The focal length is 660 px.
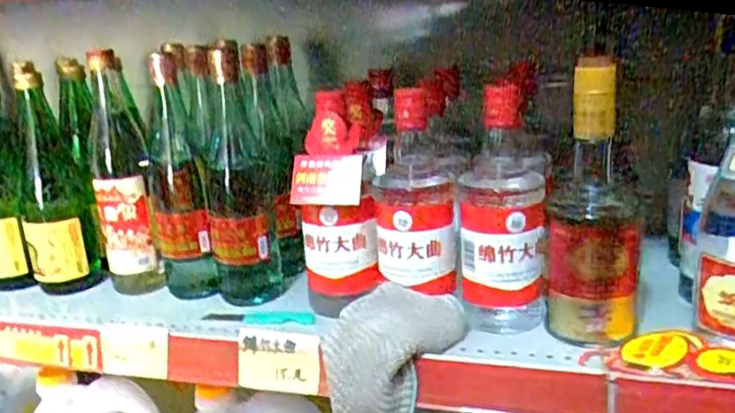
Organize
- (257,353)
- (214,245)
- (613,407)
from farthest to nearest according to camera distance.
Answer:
(214,245) → (257,353) → (613,407)

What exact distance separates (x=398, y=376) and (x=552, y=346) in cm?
14.3

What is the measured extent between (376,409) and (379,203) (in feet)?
0.628

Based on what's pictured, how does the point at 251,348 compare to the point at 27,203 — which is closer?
the point at 251,348

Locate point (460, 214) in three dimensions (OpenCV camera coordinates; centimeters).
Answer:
(8.5, 0.7, 60.1)

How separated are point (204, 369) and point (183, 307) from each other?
12.1cm

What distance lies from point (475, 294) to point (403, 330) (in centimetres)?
8.4

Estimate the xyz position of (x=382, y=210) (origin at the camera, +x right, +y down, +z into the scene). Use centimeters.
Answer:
(1.4, 0.4, 62.9)

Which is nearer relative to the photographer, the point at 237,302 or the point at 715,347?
the point at 715,347

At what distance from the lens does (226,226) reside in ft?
2.238

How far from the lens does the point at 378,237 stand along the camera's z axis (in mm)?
629

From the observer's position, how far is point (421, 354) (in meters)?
0.549

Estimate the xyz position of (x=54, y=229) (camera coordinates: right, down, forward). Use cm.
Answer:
(-35.4, 2.6, 74.1)

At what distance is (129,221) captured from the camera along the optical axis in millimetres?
727

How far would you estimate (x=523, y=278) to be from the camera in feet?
1.963

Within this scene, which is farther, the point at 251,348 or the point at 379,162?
the point at 379,162

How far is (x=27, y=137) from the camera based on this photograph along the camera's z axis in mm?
732

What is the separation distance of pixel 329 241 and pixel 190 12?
0.400 m

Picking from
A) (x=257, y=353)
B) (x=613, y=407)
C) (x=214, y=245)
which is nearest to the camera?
(x=613, y=407)

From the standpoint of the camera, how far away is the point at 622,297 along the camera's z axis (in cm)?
55.9

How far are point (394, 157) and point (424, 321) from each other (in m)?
0.170

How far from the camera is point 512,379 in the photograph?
525 millimetres

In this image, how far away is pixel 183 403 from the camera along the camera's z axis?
83.2 centimetres
